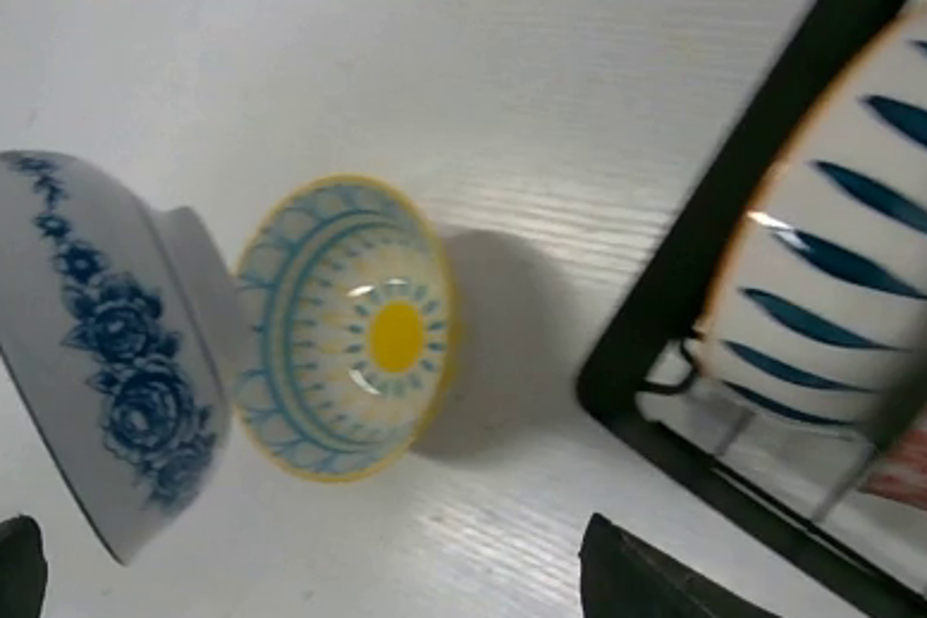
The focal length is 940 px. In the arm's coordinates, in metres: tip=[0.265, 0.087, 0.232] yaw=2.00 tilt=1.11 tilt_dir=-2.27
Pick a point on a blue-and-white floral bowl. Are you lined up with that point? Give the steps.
Blue-and-white floral bowl: at (108, 299)
Spot straight below the gripper: (761, 515)
Gap right in the image ≈ -0.083 m
Gap up in the image ≈ 0.052 m
Image right, in the arm's axes = (cos(yaw), sin(yaw)) = (cos(2.00), sin(2.00)) = (-0.416, 0.909)
Image up, in the arm's axes = (-sin(yaw), cos(yaw)) = (-0.909, -0.416)
Move = gap right * image right + gap up * image up = -0.083 * (-0.416, 0.909) + 0.052 * (-0.909, -0.416) = (-0.013, -0.097) m
New position = tip + move = (0.265, 0.087) + (-0.013, -0.097) = (0.252, -0.010) m
Distance to move = sqrt((-0.013)^2 + (-0.097)^2) = 0.098 m
Lined up (within 0.02 m)? 0.098 >= 0.02, so no
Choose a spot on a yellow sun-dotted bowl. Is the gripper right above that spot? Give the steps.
Yellow sun-dotted bowl: at (347, 292)
Spot straight below the gripper: (761, 515)
Gap right in the image ≈ -0.170 m
Gap up in the image ≈ 0.097 m
Image right, in the arm's axes = (cos(yaw), sin(yaw)) = (cos(2.00), sin(2.00)) = (-0.416, 0.909)
Image up, in the arm's axes = (-sin(yaw), cos(yaw)) = (-0.909, -0.416)
Move = gap right * image right + gap up * image up = -0.170 * (-0.416, 0.909) + 0.097 * (-0.909, -0.416) = (-0.017, -0.195) m
New position = tip + move = (0.265, 0.087) + (-0.017, -0.195) = (0.248, -0.108) m
Distance to move = sqrt((-0.017)^2 + (-0.195)^2) = 0.196 m
Lined up (within 0.02 m)? 0.196 >= 0.02, so no
